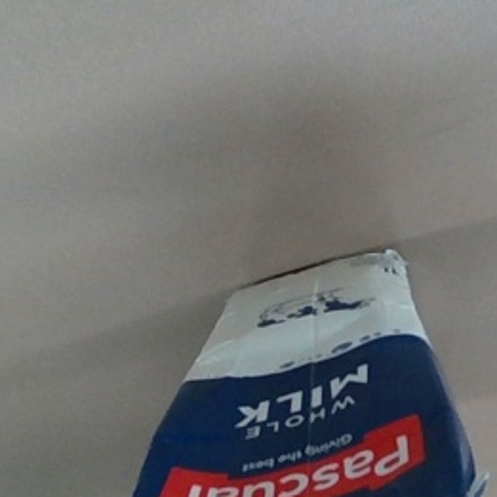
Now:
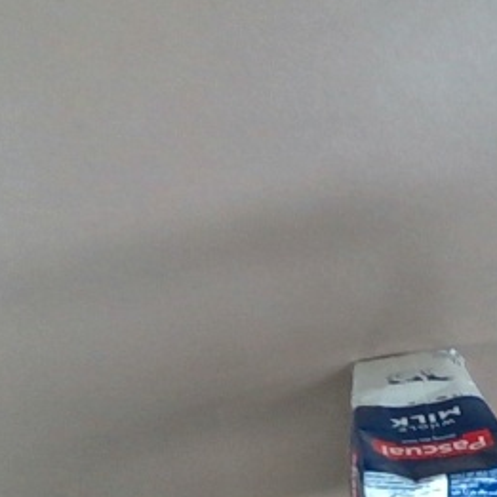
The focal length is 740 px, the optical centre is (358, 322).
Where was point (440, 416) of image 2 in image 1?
[332, 390]
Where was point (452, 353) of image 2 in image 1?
[386, 255]
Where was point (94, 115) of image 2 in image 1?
out of view
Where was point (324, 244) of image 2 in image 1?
[148, 88]
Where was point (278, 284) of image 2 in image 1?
[86, 166]
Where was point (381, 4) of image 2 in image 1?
out of view
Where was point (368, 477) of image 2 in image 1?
out of view
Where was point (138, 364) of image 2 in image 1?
out of view
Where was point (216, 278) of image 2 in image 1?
out of view
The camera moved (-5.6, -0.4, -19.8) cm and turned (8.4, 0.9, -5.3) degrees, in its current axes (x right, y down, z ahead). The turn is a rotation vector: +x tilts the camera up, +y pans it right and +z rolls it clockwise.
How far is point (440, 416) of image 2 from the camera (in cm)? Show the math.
Same point in image 1: (332, 390)
Lens distortion: small
Without the rotation = (332, 390) rotated by (-8.4, -0.9, 5.3) degrees = (308, 498)
Shift in x = 308 - 440 = -132 px
Pixels from centre = 308 - 358 = -50 px
Depth = (focal length * move right - pixels from centre * move ahead) / shift = (740 * (-5.6) - (-50) * (-19.8)) / (-132) = (-4144 - 990) / (-132) = -5134 / (-132) = 38.9 cm
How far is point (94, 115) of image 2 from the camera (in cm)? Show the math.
Same point in image 1: out of view, so can't triangulate
Estimated depth: about 47.7 cm
